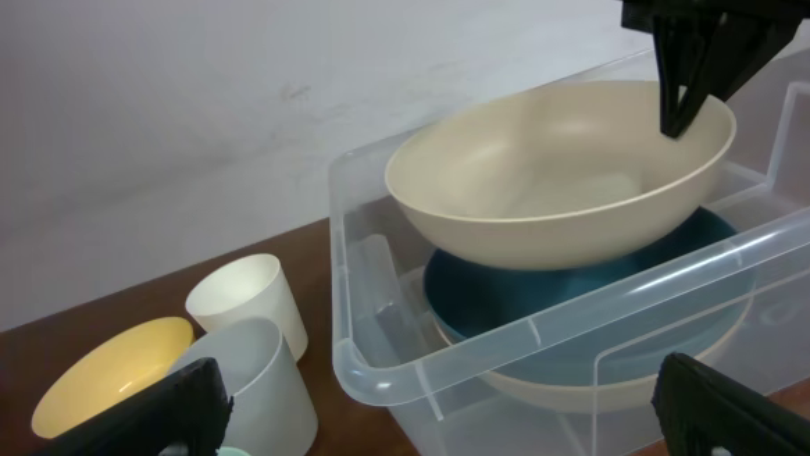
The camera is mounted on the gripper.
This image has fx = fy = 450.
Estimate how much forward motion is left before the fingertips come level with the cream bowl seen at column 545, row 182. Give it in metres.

approximately 0.246 m

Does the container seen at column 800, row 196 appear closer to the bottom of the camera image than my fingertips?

no

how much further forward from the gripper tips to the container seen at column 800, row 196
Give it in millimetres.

approximately 277 mm

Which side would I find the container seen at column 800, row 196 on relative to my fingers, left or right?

right

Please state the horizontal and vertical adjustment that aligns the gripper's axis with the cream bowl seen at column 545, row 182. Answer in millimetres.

74 mm right, then 51 mm down

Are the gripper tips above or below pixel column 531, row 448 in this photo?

above

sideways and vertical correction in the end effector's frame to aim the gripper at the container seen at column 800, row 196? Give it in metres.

0.299 m right, then 0.075 m down

